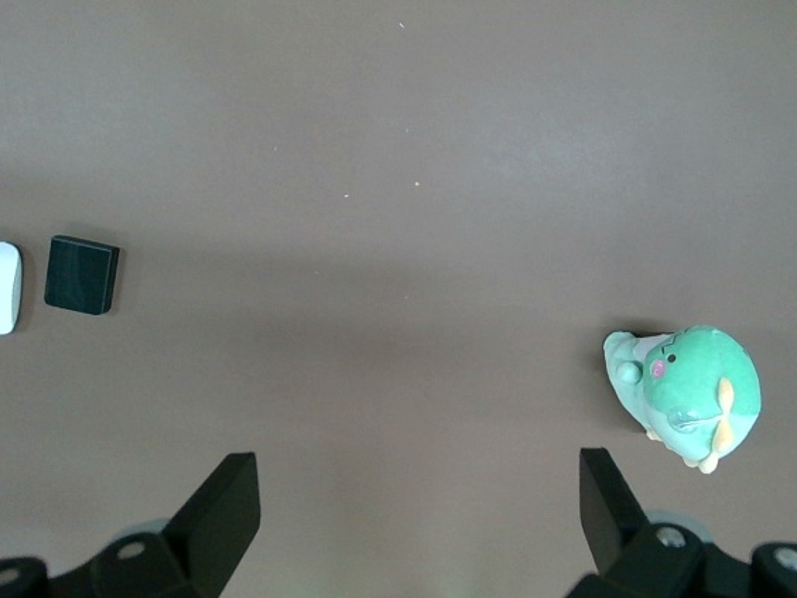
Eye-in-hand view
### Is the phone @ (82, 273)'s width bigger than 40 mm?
Yes

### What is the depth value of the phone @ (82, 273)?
The camera is 0.639 m from the phone @ (82, 273).

